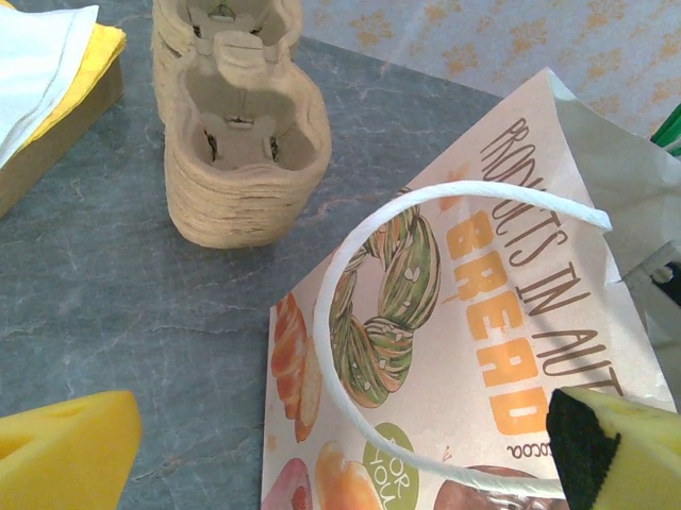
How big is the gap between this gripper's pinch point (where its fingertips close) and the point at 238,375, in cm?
26.6

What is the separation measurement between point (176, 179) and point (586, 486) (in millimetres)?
267

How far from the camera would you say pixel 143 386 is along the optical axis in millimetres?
312

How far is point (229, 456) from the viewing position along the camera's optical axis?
31.1cm

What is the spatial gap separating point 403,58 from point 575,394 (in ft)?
1.990

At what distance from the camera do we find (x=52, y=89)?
32.6cm

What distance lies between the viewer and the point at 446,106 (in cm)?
60.3

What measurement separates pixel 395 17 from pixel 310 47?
118 mm

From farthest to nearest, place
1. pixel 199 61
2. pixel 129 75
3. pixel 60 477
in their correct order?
pixel 129 75
pixel 199 61
pixel 60 477

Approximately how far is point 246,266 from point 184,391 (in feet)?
0.392

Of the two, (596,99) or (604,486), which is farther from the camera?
(596,99)

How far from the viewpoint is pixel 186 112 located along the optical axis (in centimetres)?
25.8

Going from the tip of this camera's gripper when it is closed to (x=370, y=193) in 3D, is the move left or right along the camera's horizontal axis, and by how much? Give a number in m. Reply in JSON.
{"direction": "right", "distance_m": 0.039}

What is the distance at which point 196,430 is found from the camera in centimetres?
31.1

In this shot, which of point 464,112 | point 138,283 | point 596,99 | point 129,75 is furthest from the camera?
point 596,99

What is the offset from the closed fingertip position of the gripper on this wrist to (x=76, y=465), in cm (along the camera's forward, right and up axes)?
(-1.9, -4.8, -0.3)

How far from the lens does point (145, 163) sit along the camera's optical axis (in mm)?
395

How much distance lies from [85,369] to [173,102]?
7.96 inches

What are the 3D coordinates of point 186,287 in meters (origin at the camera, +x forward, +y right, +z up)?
(0.356, -0.127, -0.027)

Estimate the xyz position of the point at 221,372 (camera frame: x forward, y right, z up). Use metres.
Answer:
(0.336, -0.091, -0.094)

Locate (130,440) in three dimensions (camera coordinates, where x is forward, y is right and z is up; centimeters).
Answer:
(9.2, -4.6, -4.1)

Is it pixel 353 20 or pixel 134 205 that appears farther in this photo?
pixel 353 20

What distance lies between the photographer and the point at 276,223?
322 mm

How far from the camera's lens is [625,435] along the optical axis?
6.9cm

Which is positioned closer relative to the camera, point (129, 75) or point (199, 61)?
point (199, 61)

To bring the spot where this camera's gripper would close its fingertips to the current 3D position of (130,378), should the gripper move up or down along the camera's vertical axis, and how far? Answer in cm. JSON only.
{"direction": "down", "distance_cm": 5.7}

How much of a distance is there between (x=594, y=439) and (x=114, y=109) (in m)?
0.461
